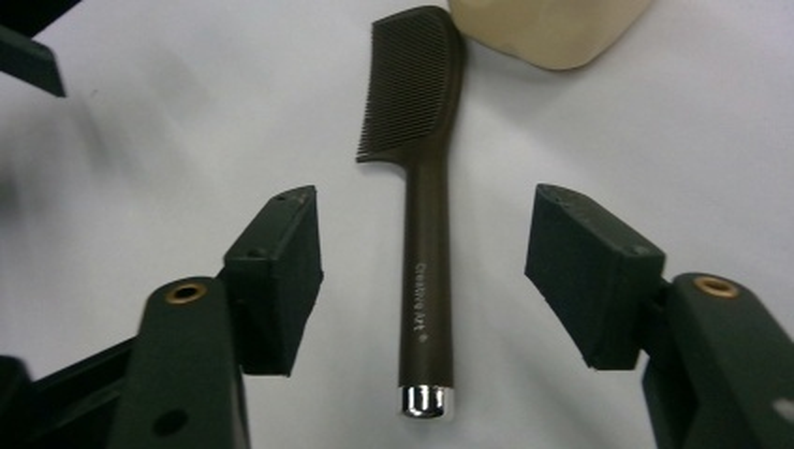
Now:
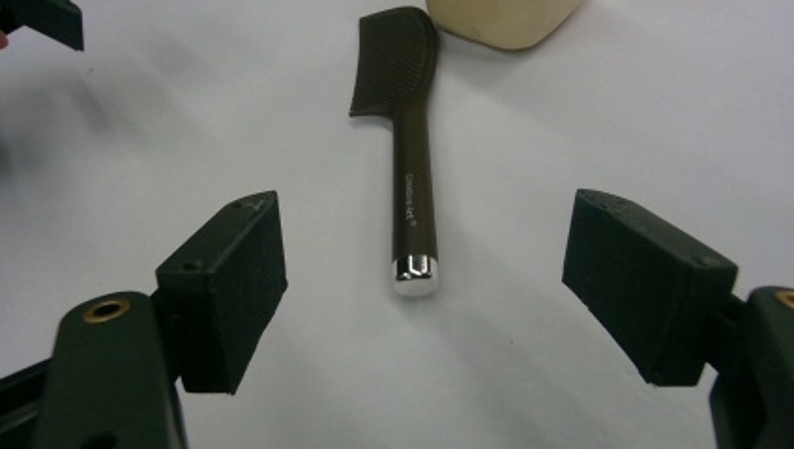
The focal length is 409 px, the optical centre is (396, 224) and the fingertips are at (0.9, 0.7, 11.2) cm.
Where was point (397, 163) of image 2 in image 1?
[409, 228]
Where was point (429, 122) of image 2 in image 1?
[450, 169]
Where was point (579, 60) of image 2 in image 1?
[648, 82]
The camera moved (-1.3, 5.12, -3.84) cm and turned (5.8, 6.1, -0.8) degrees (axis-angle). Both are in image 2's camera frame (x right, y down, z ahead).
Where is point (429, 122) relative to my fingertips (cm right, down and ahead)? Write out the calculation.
Same point in image 1: (450, 169)
Lens distortion: small
Corrected for the turn = (450, 169) rotated by (-5.8, -6.1, 0.8) degrees = (406, 211)
Shift in y = 211 - 122 = 89 px
Pixels from centre = 211 - 224 = -13 px
Depth = (focal length * move down - pixels from centre * move ahead) / shift = (409 * 5.12 - (-13) * (-3.84)) / 89 = (2094.08 - 49.92) / 89 = 2044.16 / 89 = 23.0 cm
Right of the camera = (x - centre x) * depth / focal length = (429 - 396) * 23.0 / 409 = 1.9 cm
Down from the camera = (y - centre y) * depth / focal length = (122 - 224) * 23.0 / 409 = -5.7 cm
From the fingertips = (right, down, depth) - fingertips = (1.9, -5.7, 23.0) - (0.9, 0.7, 11.2) = (1.0, -6.4, 11.8) cm
Would the fingertips close on that exact spot? no
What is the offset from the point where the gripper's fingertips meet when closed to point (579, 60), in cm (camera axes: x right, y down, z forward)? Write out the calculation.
Same point in image 1: (648, 82)
Lens distortion: small
Corrected for the turn = (648, 82) rotated by (-5.8, -6.1, 0.8) degrees = (587, 136)
Shift in y = 136 - 60 = 76 px
Pixels from centre = 136 - 224 = -88 px
Depth = (focal length * move down - pixels from centre * move ahead) / shift = (409 * 5.12 - (-88) * (-3.84)) / 76 = (2094.08 - 337.92) / 76 = 1756.16 / 76 = 23.1 cm
Right of the camera = (x - centre x) * depth / focal length = (579 - 396) * 23.1 / 409 = 10.3 cm
Down from the camera = (y - centre y) * depth / focal length = (60 - 224) * 23.1 / 409 = -9.3 cm
From the fingertips = (right, down, depth) - fingertips = (10.3, -9.3, 23.1) - (0.9, 0.7, 11.2) = (9.4, -10.0, 11.9) cm
Would the fingertips close on that exact spot? no
